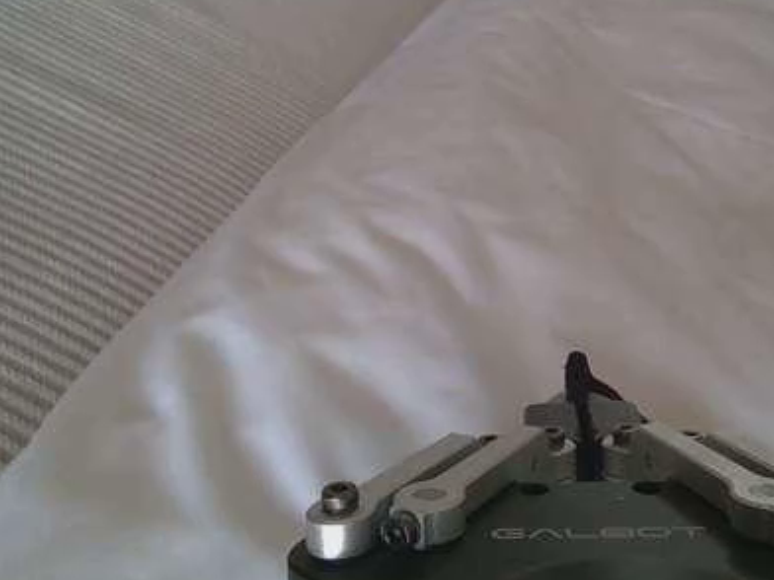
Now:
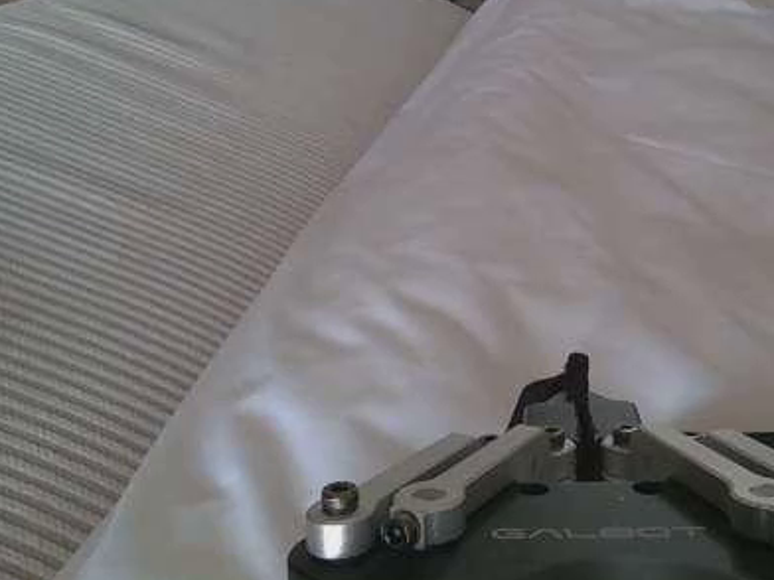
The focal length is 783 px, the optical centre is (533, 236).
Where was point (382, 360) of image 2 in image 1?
[345, 291]
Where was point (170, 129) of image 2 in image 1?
[156, 42]
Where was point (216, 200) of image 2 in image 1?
[197, 119]
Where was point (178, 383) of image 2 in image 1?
[132, 299]
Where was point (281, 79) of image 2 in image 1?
[278, 4]
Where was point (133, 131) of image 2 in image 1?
[116, 40]
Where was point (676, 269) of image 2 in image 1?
[667, 229]
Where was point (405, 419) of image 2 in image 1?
[364, 354]
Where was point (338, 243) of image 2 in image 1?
[314, 168]
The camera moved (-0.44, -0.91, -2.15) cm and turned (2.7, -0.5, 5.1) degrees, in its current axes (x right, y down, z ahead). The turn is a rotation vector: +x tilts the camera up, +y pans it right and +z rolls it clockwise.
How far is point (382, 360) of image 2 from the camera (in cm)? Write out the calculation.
Same point in image 1: (345, 291)
Lens distortion: small
Corrected for the turn = (345, 291) rotated by (-2.7, 0.5, -5.1) degrees = (359, 344)
Parallax in x = 359 - 382 = -23 px
Pixels from centre = 359 - 533 = -174 px
Depth = (focal length * move right - pixels from centre * move ahead) / parallax = (783 * (-0.44) - (-174) * (-2.15)) / (-23) = (-344.52 - 374.1) / (-23) = -718.62 / (-23) = 31.2 cm
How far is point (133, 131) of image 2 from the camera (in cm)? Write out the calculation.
Same point in image 1: (116, 40)
Lens distortion: small
Corrected for the turn = (116, 40) rotated by (-2.7, 0.5, -5.1) degrees = (115, 116)
Parallax in x = 115 - 133 = -18 px
Pixels from centre = 115 - 533 = -418 px
Depth = (focal length * move right - pixels from centre * move ahead) / parallax = (783 * (-0.44) - (-418) * (-2.15)) / (-18) = (-344.52 - 898.7) / (-18) = -1243.22 / (-18) = 69.1 cm
